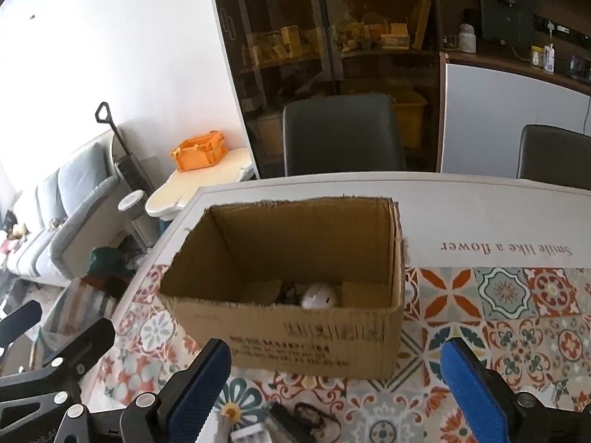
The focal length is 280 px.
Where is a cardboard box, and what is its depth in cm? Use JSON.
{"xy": [220, 284], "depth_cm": 36.5}
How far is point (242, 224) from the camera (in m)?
0.348
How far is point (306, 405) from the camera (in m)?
0.294
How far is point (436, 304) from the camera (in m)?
0.380
